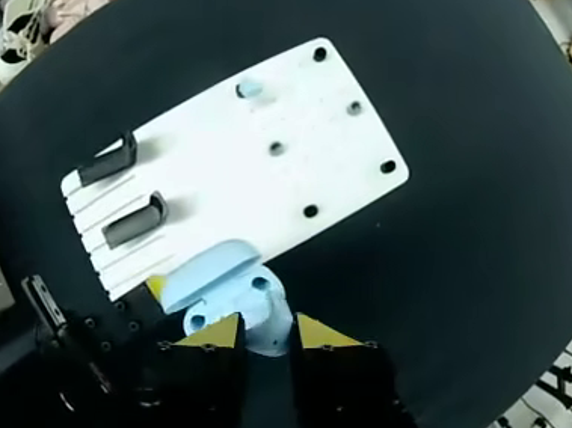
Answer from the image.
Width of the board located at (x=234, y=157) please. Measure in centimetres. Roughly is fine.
approximately 16 centimetres

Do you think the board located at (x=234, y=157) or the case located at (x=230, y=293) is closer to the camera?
the case

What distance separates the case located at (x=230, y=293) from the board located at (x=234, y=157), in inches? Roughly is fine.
approximately 6 inches

